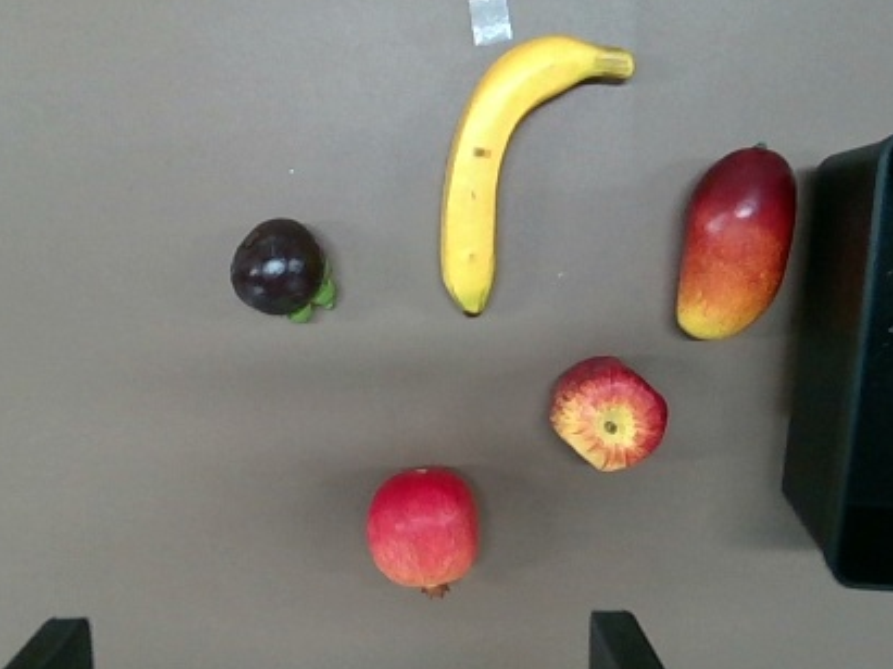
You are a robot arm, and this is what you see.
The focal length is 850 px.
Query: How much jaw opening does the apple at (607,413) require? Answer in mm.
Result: Maybe 72 mm.
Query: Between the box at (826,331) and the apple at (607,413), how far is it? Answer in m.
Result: Close to 0.14 m.
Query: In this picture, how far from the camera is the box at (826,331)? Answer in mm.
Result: Looks like 491 mm.
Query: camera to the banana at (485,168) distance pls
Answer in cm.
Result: It's about 52 cm away.
